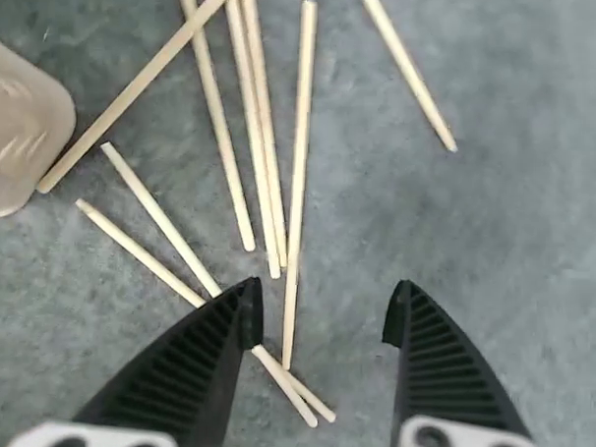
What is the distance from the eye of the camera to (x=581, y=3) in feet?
0.89

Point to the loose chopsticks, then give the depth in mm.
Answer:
[258,163], 235 mm

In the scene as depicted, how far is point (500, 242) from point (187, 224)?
0.626ft

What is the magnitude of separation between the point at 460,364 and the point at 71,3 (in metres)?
0.23

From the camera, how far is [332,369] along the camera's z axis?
0.27 meters

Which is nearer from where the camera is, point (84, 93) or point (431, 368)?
point (431, 368)

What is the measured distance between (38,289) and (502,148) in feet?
0.88

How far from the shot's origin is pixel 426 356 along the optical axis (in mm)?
99

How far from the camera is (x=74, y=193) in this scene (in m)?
0.21

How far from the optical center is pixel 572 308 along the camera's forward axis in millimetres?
290

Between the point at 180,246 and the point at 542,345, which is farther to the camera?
the point at 542,345

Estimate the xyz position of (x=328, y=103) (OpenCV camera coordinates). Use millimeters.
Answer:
(17, -66, 244)

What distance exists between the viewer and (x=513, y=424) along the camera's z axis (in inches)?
3.12

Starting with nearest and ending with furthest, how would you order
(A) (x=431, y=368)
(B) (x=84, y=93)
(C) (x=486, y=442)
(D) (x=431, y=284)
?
(C) (x=486, y=442) → (A) (x=431, y=368) → (B) (x=84, y=93) → (D) (x=431, y=284)

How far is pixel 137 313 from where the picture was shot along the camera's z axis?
0.760 feet

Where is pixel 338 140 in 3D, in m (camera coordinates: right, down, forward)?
(0.023, -0.046, 0.249)

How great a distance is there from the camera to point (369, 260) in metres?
0.27

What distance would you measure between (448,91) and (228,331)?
20.9cm
